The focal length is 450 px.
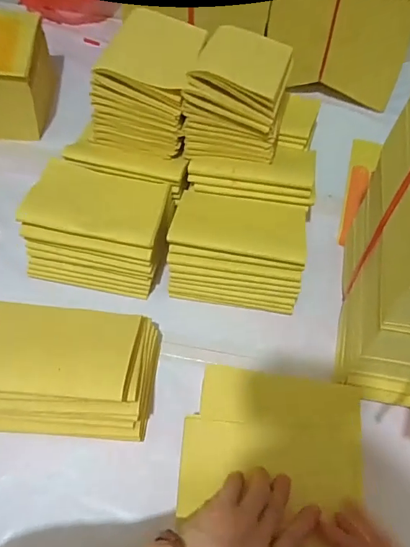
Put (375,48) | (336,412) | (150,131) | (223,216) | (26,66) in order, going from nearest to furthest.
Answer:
1. (336,412)
2. (223,216)
3. (150,131)
4. (26,66)
5. (375,48)

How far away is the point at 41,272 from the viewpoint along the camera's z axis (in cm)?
58.5

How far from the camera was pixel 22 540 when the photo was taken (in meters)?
0.423

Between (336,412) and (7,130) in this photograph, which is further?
(7,130)

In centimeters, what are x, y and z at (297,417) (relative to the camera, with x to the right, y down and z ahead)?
(9.2, 14.3, 44.6)

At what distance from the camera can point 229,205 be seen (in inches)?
21.41

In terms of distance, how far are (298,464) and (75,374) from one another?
22.8 cm

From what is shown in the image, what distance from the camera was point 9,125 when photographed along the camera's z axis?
73.1 centimetres

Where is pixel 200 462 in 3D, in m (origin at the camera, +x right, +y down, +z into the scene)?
(-0.005, 0.178, 0.423)

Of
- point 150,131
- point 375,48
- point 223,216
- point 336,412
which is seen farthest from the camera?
point 375,48

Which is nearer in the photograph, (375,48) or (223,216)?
(223,216)

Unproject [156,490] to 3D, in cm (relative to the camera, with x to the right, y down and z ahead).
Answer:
(-5.3, 23.9, 49.5)

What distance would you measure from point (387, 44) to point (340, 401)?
0.585 meters

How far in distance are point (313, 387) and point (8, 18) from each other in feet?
2.307

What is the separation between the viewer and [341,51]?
75.8 cm

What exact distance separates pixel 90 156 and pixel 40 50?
250mm

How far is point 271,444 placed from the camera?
17.11 inches

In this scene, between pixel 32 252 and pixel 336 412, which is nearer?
pixel 336 412

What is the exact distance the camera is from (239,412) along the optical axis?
0.452 meters

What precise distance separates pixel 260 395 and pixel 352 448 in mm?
99

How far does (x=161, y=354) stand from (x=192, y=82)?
1.083ft

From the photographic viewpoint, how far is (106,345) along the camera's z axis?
459mm

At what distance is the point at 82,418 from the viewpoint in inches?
17.73
